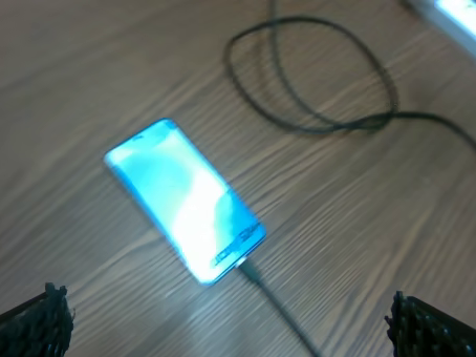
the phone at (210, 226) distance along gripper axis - 20 centimeters
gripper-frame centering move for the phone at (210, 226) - Left by 2 centimeters, then down by 10 centimeters
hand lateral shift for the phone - Left by 2 centimeters
